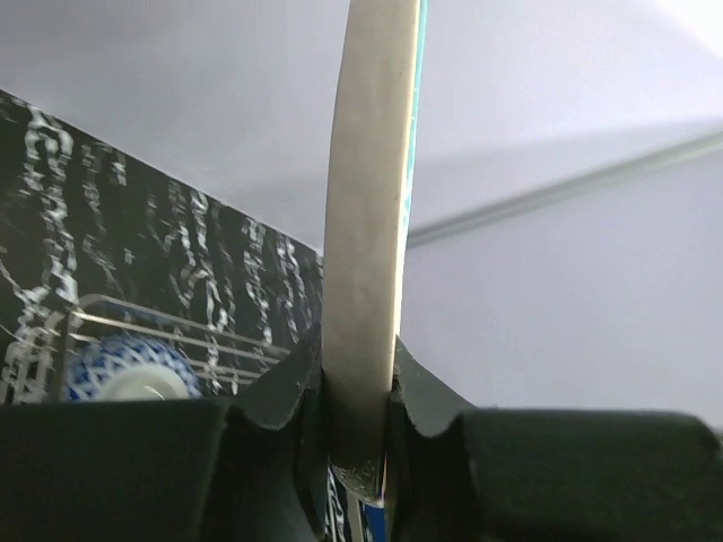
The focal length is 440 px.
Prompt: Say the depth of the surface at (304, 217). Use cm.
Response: 79.8 cm.

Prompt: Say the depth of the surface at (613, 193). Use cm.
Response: 86.4 cm.

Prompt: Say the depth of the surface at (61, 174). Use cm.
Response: 42.5 cm.

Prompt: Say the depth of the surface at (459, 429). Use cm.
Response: 4.0 cm.

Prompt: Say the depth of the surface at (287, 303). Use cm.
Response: 78.1 cm.

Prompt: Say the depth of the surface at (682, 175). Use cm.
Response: 82.8 cm.

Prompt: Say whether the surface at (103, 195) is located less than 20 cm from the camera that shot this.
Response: No.

